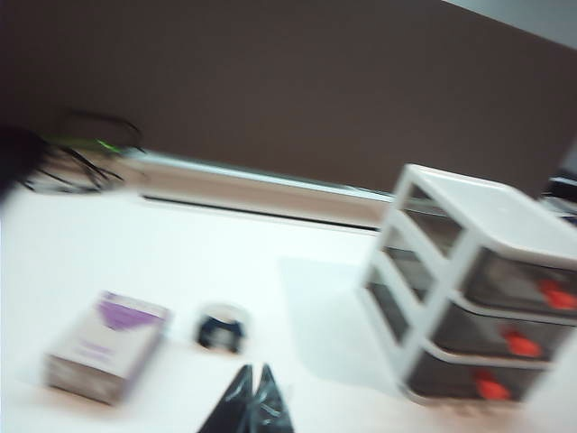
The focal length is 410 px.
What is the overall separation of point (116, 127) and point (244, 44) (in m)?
0.22

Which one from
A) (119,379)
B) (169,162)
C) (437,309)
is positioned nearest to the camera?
(119,379)

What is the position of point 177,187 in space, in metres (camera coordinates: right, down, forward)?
(-0.169, -0.043, 0.580)

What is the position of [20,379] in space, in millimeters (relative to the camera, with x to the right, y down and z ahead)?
(-175, 103, 260)

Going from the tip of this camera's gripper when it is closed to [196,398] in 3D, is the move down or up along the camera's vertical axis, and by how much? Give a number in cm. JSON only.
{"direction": "down", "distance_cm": 8.8}

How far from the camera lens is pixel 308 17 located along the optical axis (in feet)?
1.84

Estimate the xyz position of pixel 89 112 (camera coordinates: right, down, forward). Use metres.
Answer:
(-0.286, -0.146, 0.570)

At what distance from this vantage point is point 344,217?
2.143 feet

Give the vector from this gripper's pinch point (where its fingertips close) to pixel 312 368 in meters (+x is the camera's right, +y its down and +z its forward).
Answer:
(0.023, 0.089, 0.250)

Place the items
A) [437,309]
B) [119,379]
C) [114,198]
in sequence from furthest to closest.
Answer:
1. [114,198]
2. [437,309]
3. [119,379]

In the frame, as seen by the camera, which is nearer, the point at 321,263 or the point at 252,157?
the point at 321,263

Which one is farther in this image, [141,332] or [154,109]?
[154,109]

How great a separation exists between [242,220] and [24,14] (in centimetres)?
36.4

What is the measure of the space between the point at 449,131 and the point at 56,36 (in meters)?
0.60

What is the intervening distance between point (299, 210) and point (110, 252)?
0.30 m

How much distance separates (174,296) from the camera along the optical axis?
374mm

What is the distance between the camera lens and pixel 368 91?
24.96 inches

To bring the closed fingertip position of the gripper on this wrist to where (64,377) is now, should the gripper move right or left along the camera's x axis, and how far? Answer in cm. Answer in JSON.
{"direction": "left", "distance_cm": 13.6}

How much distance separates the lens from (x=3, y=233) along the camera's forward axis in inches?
15.10

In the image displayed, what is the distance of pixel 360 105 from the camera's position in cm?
64.4

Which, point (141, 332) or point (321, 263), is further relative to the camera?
point (321, 263)

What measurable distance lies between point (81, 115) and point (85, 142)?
3.8 cm

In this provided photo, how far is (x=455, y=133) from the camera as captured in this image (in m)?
0.70

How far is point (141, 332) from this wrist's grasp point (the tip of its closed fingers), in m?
0.22

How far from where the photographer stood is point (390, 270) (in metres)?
0.41

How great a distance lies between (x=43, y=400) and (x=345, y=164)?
0.54m

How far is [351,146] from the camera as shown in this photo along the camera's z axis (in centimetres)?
67.9
